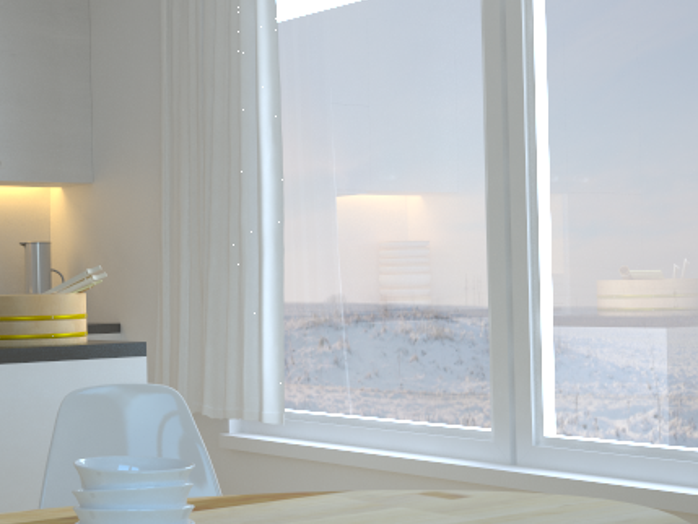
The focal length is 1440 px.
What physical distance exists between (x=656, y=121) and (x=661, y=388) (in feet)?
2.38

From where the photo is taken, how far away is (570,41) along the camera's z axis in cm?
425

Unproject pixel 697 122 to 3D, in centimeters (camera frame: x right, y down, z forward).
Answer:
(91, -37, 393)

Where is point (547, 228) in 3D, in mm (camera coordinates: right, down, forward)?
(576, -98, 4320)

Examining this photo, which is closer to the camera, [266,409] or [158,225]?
[266,409]

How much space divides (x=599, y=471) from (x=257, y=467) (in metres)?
1.52

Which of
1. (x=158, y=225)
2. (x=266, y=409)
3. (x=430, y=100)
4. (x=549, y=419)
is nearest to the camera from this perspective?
(x=549, y=419)

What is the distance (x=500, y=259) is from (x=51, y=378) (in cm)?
145

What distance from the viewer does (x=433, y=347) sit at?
468 cm

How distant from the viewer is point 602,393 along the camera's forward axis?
417 cm

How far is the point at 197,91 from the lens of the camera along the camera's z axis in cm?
538

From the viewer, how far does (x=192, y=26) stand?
5.42m

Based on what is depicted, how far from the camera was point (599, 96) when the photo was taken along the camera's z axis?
4170 millimetres

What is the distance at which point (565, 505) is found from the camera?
7.98ft

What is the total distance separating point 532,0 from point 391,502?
2248 mm

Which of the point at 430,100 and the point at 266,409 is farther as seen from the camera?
the point at 266,409

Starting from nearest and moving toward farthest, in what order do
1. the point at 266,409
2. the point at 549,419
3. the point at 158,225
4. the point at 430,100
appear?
the point at 549,419
the point at 430,100
the point at 266,409
the point at 158,225

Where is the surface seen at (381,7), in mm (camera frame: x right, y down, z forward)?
(105, -851, 4855)

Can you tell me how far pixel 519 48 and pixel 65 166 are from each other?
7.87 ft

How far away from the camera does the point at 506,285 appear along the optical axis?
4.40m

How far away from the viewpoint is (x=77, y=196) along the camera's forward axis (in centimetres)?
622

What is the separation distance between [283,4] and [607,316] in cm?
182

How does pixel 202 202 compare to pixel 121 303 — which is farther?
pixel 121 303
